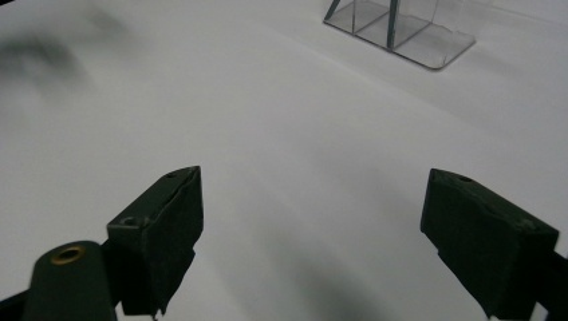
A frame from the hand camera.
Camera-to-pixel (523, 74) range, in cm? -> 20.7 centimeters
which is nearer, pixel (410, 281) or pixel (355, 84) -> pixel (410, 281)
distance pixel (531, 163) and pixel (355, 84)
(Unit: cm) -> 12.1 centimeters
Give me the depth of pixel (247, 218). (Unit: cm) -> 17.1 centimeters
